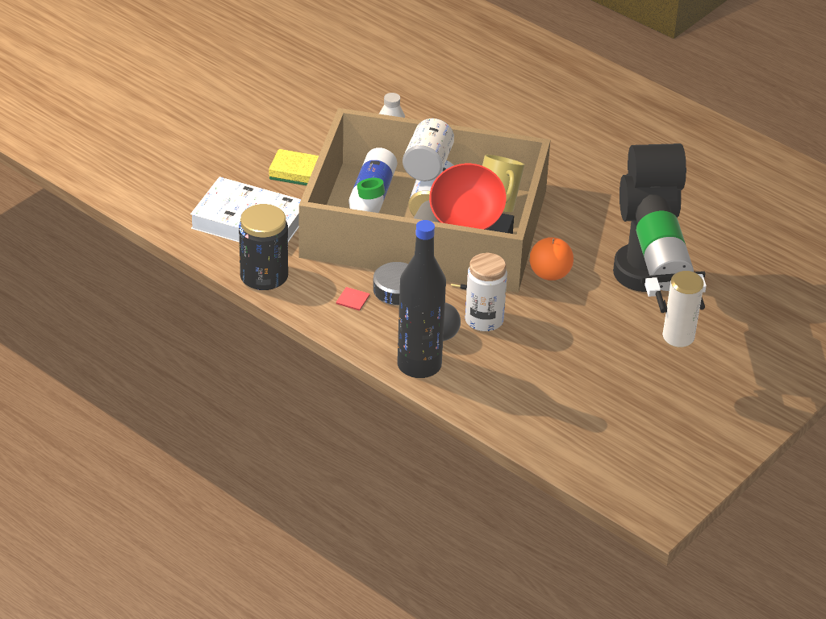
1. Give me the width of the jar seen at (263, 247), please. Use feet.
0.3
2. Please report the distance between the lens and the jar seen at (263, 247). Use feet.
12.7
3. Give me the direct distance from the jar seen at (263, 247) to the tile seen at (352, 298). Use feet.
0.6
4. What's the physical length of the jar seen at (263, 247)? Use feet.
0.5
